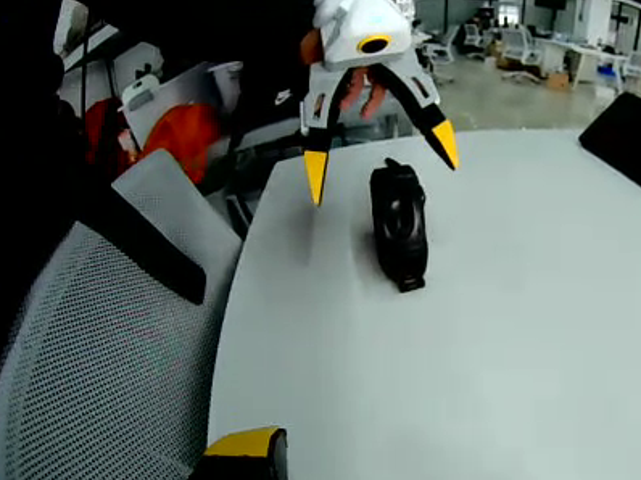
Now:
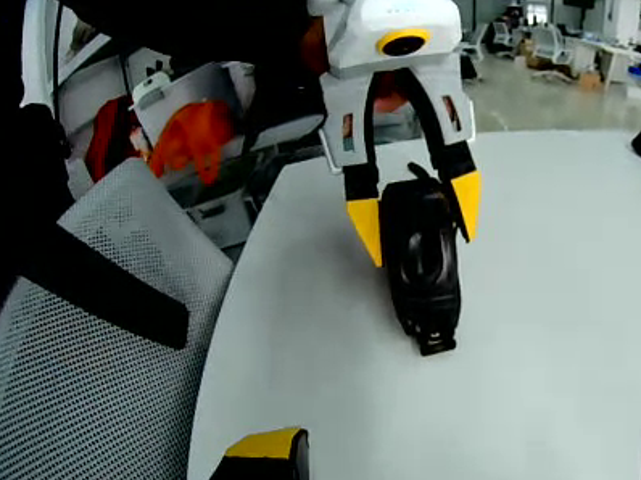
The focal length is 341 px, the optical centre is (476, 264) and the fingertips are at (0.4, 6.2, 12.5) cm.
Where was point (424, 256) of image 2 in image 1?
[402, 216]
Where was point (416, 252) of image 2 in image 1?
[396, 212]
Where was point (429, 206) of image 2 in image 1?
[404, 182]
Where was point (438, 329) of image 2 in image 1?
[412, 271]
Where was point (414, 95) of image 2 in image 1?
[390, 81]
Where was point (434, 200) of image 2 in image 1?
[407, 178]
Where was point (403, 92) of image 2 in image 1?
[381, 82]
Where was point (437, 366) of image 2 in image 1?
[411, 300]
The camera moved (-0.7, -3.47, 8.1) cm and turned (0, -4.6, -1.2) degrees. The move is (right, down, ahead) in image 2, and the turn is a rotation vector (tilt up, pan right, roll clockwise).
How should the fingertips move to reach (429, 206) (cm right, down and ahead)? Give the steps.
In image 1: (404, 182)
Lens distortion: too large to triangulate
Depth by eye ≈ 20.2 cm
Right of the camera = (x - centre x) * depth / focal length = (429 - 476) * 20.2 / 341 = -2.8 cm
Down from the camera = (y - centre y) * depth / focal length = (206 - 264) * 20.2 / 341 = -3.4 cm
Offset = (right, down, depth) - fingertips = (-2.8, -3.4, 20.2) - (0.4, 6.2, 12.5) = (-3.2, -9.6, 7.7) cm
Between the fingers? no
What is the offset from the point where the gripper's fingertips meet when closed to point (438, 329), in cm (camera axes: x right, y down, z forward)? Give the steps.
In image 1: (412, 271)
Lens distortion: small
Corrected for the turn = (412, 271) rotated by (0, 4.6, 1.2) degrees = (440, 270)
Shift in y = 270 - 329 = -59 px
Pixels from centre = 270 - 264 = 6 px
Depth = (focal length * move down - pixels from centre * move ahead) / shift = (341 * (-3.47) - 6 * 8.1) / (-59) = (-1183.27 - 48.6) / (-59) = -1231.87 / (-59) = 20.9 cm
Right of the camera = (x - centre x) * depth / focal length = (438 - 476) * 20.9 / 341 = -2.3 cm
Down from the camera = (y - centre y) * depth / focal length = (329 - 264) * 20.9 / 341 = 4.0 cm
Offset = (right, down, depth) - fingertips = (-2.3, 4.0, 20.9) - (0.4, 6.2, 12.5) = (-2.7, -2.2, 8.4) cm
Between the fingers? no
